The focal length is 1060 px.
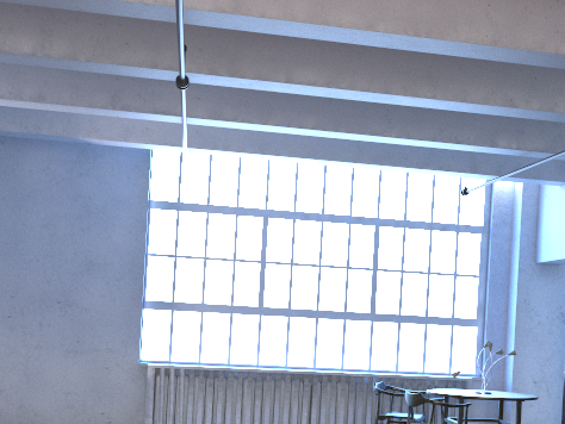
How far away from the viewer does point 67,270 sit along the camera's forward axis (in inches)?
556

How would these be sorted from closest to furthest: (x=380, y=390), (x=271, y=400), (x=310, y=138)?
(x=380, y=390) → (x=310, y=138) → (x=271, y=400)

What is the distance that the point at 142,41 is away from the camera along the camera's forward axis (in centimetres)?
888

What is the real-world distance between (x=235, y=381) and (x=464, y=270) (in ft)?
11.6

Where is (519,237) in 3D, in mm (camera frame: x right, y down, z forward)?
(3235, 330, 14323)

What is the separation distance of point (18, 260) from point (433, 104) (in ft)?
22.6

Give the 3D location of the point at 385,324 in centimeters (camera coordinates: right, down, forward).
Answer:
(140, 155, 1452)

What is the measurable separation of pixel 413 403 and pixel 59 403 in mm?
5233

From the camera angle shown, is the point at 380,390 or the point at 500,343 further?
the point at 500,343

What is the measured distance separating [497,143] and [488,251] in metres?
3.90

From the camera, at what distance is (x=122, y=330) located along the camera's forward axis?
14119mm

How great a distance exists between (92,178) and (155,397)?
116 inches

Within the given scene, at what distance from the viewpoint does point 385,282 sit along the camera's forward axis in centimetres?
1458

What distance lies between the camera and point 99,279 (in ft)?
46.4

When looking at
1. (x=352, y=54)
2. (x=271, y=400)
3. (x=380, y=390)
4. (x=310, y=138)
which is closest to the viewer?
(x=352, y=54)

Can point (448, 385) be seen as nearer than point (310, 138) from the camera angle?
No

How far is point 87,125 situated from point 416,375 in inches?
208

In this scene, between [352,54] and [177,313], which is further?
[177,313]

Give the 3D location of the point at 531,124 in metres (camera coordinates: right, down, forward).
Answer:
(2.63, -0.95, 11.15)

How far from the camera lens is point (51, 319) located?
553 inches

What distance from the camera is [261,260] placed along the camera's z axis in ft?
47.4

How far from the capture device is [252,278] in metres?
14.4

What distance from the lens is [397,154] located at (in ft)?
42.7
